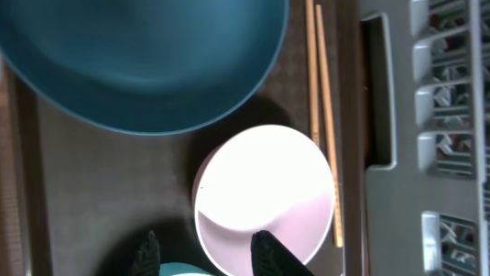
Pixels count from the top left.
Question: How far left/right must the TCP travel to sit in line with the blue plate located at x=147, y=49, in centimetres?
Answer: left: 4.4 cm

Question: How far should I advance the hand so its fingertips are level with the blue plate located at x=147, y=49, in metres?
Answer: 0.176 m

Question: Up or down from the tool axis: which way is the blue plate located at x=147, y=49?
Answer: up

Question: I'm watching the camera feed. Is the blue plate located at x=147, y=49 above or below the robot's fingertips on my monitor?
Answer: above

